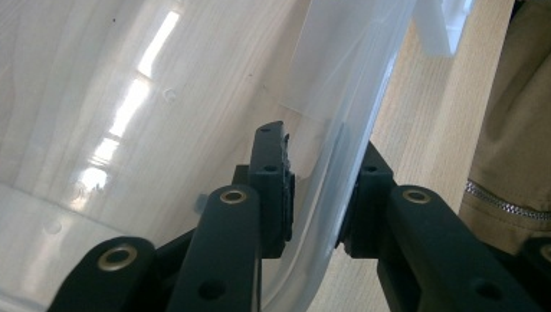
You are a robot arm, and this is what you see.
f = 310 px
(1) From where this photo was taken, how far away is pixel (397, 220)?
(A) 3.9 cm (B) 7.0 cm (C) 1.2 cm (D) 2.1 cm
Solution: (B)
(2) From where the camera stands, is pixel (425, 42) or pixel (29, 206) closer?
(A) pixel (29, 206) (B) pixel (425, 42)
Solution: (B)
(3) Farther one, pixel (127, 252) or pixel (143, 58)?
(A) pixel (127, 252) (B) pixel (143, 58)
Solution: (B)
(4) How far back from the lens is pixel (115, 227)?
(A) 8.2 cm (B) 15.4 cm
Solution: (B)
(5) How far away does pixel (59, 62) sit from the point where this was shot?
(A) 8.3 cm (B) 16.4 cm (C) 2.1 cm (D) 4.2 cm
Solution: (B)
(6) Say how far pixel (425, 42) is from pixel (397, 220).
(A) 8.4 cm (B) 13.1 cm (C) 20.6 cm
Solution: (A)
